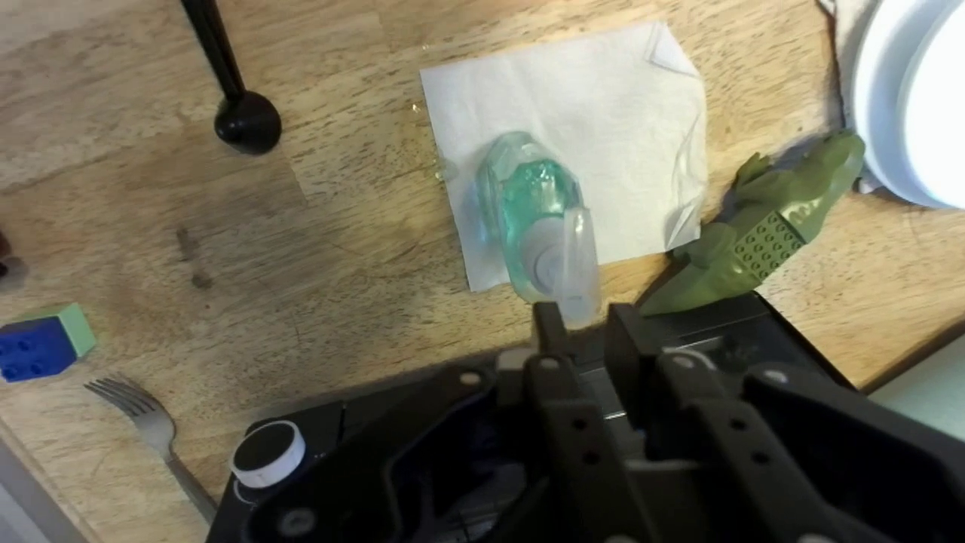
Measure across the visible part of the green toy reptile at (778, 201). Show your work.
Physical size ≈ 12.9 cm
Opposite edges: (693, 309), (833, 133)
Size in the image = sqrt((833 - 693)^2 + (309 - 133)^2) = 225 px
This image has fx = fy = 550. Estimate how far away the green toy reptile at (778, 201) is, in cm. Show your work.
Distance = focal length * physical size / size in the image = 550 * 12.9 / 225 = 31.5 cm
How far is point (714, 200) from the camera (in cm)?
36.5
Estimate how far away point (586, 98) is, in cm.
33.4
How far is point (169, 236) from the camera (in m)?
0.355
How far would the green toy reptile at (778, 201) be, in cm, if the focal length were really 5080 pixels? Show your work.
Distance = focal length * physical size / size in the image = 5080 * 12.9 / 225 = 291.3 cm
